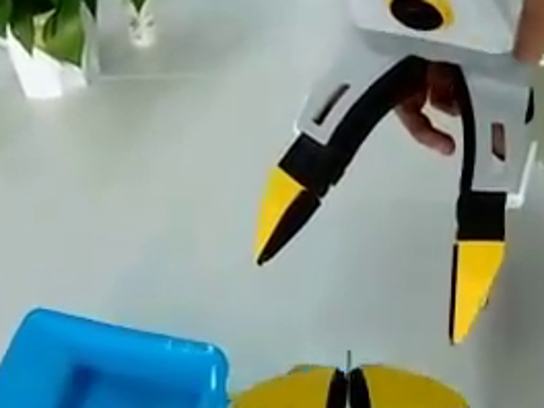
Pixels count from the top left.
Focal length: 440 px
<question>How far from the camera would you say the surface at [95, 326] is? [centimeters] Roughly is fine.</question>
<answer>In camera coordinates, the surface at [95, 326] has a depth of 21cm.</answer>
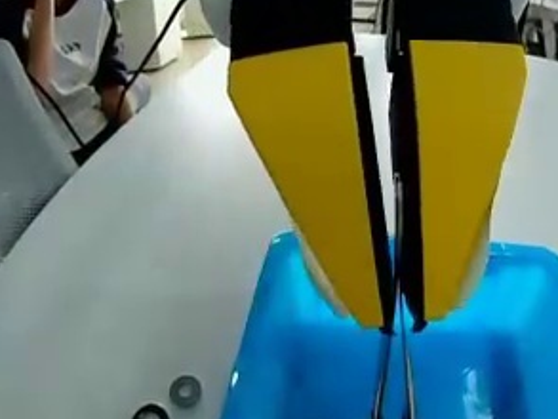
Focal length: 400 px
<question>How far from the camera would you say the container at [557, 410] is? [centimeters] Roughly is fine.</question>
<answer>In camera coordinates, the container at [557, 410] has a depth of 11cm.</answer>
